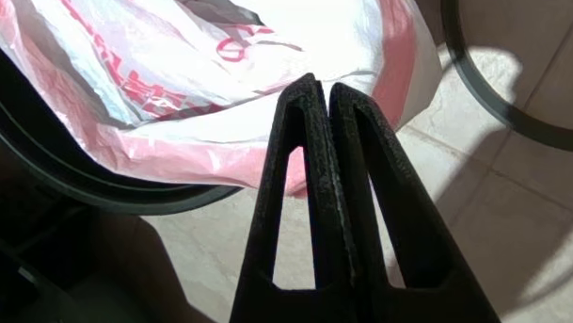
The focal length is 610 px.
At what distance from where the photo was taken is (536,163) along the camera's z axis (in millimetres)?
540

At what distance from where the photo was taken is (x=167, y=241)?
27.54 inches

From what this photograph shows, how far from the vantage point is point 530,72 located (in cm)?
51.4

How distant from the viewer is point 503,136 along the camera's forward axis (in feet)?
1.778

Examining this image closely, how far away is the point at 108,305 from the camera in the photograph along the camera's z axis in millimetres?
639

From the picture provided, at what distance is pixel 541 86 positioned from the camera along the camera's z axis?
0.516 meters

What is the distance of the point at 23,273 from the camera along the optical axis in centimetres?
54.9
